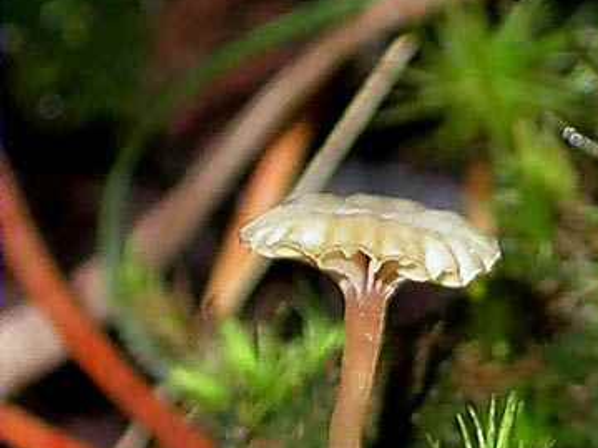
In this image, the depth of the mushroom located at <366, 289> is roughly 4 in.
The camera sees the small mushroom cap located at <374, 238> at a depth of 4 in.
